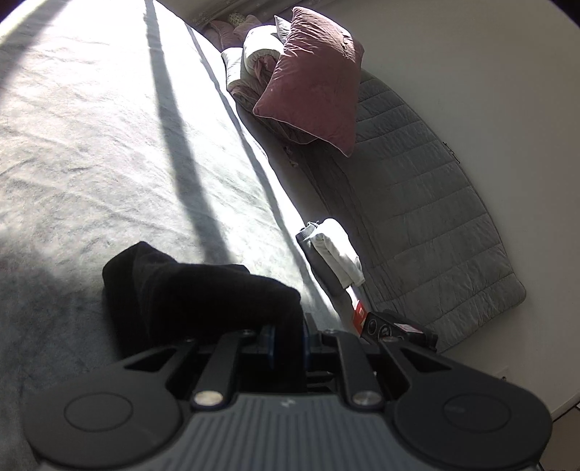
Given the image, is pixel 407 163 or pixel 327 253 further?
pixel 407 163

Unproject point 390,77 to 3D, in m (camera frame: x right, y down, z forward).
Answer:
(0.615, -1.068, 1.282)

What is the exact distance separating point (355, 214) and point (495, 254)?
24.38 inches

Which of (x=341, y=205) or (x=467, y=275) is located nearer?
(x=467, y=275)

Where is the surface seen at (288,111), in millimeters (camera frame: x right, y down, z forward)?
(3, -506, 860)

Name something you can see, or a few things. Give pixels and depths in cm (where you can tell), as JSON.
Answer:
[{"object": "grey quilted headboard", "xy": [435, 217], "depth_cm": 97.4}, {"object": "maroon pillow", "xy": [315, 73], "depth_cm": 81.9}, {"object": "grey bed", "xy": [90, 144], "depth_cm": 23.4}, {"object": "black garment", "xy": [189, 290]}, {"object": "folded white garment", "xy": [336, 249], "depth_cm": 67.3}]

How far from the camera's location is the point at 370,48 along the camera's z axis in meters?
1.412

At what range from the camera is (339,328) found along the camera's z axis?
634 millimetres

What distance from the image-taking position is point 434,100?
1126 millimetres

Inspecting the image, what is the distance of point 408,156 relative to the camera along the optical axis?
3.554 ft

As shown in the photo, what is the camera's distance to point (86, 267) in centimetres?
18.3

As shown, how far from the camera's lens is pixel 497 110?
92.9 centimetres

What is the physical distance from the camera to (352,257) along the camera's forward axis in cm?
72.7

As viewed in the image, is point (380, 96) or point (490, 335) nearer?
point (490, 335)

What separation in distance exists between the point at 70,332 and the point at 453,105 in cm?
161.4

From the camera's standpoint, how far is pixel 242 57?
96.6cm

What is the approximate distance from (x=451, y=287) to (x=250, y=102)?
105.5cm

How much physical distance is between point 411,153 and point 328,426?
127.8 cm
